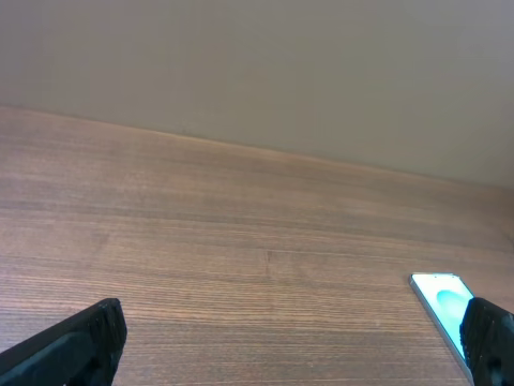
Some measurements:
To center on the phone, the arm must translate right.
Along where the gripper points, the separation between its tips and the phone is 22.8 cm.
